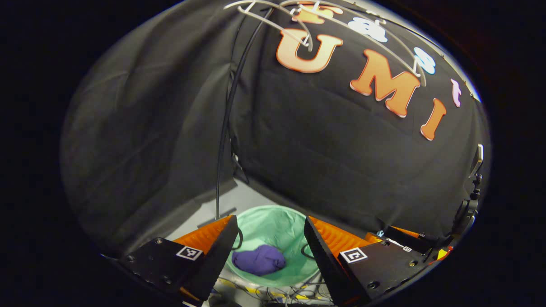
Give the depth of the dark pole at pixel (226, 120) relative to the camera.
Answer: About 526 mm
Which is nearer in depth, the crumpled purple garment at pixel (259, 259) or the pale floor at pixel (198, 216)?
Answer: The crumpled purple garment
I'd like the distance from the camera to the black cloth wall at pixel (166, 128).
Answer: About 585 mm
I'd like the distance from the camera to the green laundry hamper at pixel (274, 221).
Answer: About 606 mm
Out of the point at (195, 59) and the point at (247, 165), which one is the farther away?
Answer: The point at (247, 165)
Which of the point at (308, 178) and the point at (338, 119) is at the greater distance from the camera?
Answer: The point at (308, 178)
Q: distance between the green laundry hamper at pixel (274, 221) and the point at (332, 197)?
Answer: About 541 mm
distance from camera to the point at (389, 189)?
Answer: About 710 mm
